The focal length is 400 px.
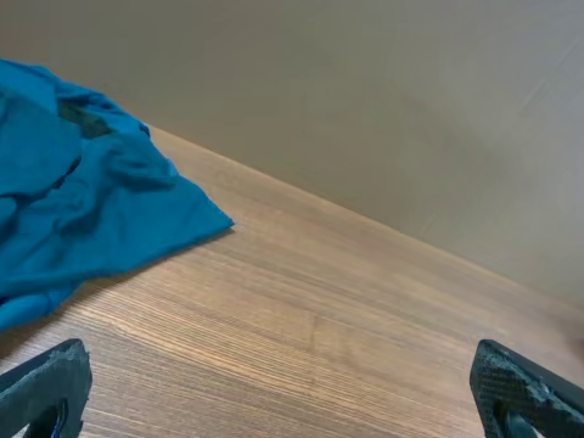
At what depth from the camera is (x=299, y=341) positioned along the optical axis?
354 mm

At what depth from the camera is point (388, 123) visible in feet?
1.877

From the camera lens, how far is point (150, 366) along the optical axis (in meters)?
0.270

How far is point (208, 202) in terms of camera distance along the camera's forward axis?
45.2 centimetres

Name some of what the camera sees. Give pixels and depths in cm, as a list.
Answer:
- plain wall [382,99]: 55.5 cm

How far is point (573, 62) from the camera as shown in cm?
51.6

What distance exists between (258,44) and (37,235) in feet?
1.248

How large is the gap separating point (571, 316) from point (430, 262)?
286mm

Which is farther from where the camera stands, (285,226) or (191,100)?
(191,100)

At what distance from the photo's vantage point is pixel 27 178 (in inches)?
12.09

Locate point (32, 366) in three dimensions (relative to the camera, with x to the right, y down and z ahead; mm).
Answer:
(-51, 29, 76)

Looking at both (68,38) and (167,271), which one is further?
(68,38)

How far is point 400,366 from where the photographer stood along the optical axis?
1.256ft

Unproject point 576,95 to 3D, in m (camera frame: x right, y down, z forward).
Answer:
(0.384, -0.167, 0.536)

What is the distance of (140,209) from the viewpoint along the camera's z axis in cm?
38.7

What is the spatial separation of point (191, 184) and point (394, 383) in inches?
11.99

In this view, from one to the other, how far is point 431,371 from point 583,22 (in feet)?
1.528

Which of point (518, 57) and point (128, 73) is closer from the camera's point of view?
point (518, 57)
